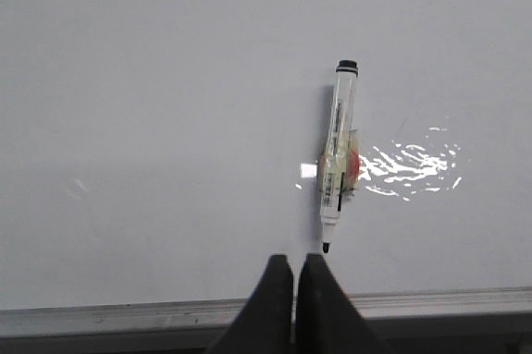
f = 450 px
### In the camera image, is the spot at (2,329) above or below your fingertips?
below

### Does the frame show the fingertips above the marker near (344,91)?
no

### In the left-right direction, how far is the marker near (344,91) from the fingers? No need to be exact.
0.04 metres to the right

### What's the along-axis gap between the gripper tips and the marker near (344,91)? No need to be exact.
0.22 metres

